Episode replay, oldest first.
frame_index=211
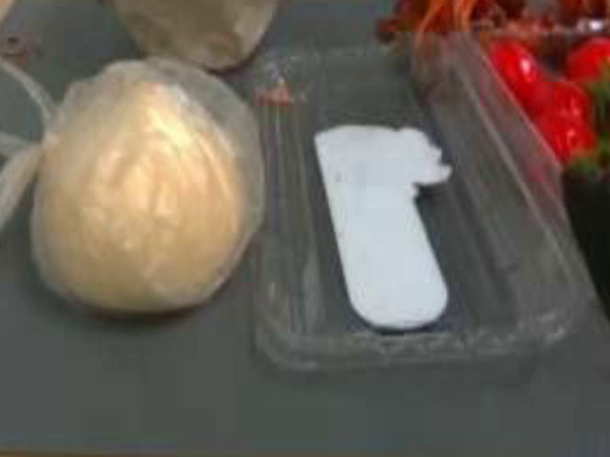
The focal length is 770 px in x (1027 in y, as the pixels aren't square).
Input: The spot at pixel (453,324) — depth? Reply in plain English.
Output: Its depth is about 10.8 inches.
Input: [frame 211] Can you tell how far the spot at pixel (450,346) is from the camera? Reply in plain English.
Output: Roughly 9.9 inches.
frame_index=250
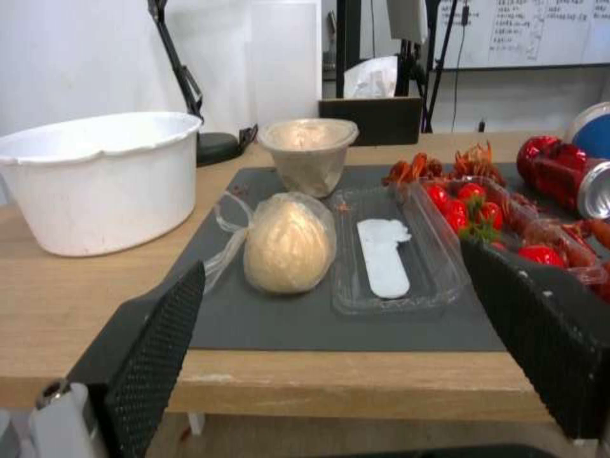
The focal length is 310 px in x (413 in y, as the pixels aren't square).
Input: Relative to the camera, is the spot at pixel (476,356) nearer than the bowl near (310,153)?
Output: yep
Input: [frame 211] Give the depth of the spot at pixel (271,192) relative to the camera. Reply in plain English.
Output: It's about 13.2 inches away.
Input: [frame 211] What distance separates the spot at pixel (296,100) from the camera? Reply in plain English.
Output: I'd say 16.2 inches.
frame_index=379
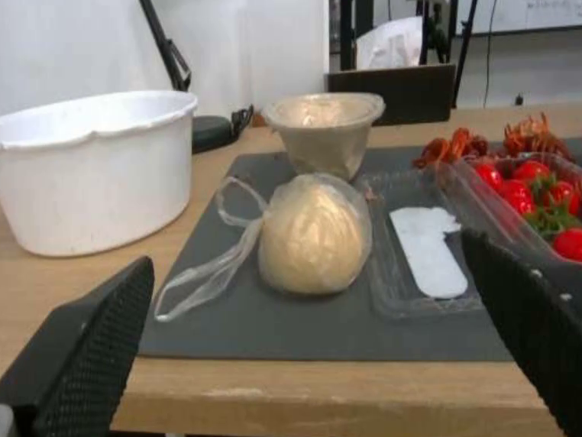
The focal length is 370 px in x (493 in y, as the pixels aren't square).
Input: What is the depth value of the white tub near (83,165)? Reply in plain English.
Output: Roughly 12.4 inches.
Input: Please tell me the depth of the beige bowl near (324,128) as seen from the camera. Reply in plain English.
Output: About 15.1 inches.
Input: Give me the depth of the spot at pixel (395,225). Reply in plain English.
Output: About 14.0 inches from the camera.
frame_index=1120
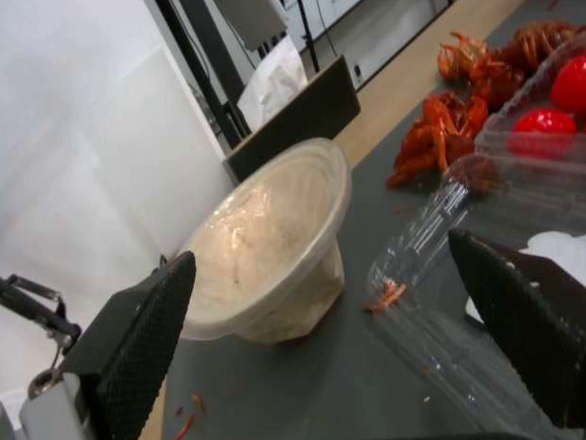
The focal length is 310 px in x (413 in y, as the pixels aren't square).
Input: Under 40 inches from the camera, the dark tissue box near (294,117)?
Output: yep
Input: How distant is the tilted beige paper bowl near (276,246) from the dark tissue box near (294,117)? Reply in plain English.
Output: About 9.0 inches, straight-line.
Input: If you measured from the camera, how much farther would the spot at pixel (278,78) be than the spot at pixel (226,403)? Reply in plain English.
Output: by 11.0 inches
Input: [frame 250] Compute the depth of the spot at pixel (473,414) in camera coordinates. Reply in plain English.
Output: 7.9 inches from the camera.
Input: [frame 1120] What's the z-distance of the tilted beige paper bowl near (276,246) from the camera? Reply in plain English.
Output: 12.1 inches, roughly.
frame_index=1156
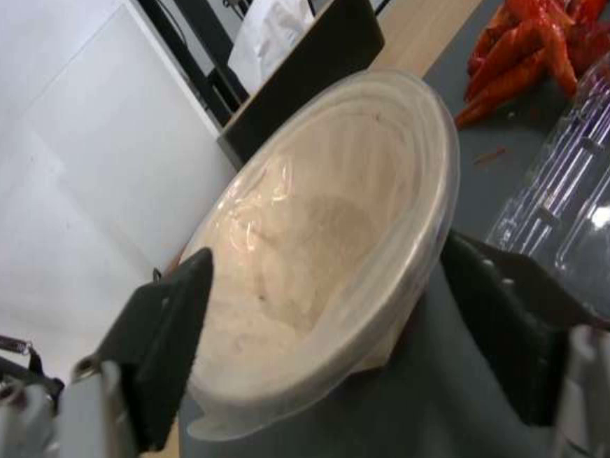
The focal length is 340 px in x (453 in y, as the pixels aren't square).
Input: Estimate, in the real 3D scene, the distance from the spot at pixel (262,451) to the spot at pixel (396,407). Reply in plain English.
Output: Around 3.4 inches.
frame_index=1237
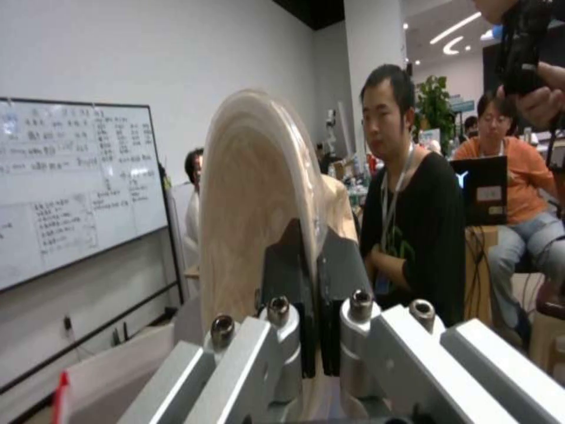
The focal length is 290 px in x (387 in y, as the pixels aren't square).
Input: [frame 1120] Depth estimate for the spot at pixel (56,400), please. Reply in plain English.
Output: 2.5 inches.
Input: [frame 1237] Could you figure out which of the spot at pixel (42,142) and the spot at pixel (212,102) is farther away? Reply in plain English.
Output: The spot at pixel (212,102) is further away.
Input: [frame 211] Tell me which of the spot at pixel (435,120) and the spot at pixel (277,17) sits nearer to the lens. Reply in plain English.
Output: The spot at pixel (435,120), it seems.
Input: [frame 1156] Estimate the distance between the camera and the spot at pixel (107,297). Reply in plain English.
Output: Somewhere near 18.4 inches.
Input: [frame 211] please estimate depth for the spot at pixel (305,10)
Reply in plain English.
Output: 21.2 inches.
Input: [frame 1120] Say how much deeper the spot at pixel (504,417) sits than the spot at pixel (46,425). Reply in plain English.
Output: The gap is 2.9 inches.
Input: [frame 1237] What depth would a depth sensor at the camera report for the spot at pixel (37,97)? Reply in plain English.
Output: Looks like 77.9 inches.
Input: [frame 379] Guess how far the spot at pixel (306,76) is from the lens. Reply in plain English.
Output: The depth is 29.8 inches.
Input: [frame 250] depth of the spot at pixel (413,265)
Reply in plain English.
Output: Looks like 11.8 inches.
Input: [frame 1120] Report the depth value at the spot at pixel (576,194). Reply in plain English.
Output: It's 6.8 inches away.
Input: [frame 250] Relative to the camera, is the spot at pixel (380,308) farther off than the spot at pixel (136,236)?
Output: nope
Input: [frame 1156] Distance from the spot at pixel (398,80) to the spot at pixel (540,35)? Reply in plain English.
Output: approx 3.3 inches
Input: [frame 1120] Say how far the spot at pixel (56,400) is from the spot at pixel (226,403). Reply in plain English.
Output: They're about 8.1 inches apart.
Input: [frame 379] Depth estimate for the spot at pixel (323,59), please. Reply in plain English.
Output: It's 29.6 inches away.
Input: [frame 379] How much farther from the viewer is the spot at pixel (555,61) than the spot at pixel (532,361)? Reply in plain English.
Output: It's 99.6 inches deeper.
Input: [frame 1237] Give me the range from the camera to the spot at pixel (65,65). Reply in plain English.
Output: 83.9 inches, roughly.
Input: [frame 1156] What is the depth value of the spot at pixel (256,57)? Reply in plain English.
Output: I'd say 17.4 inches.
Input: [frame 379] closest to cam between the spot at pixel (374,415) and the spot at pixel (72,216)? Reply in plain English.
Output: That would be the spot at pixel (374,415).
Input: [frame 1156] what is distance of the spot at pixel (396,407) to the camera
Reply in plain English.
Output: Roughly 6.3 inches from the viewpoint.
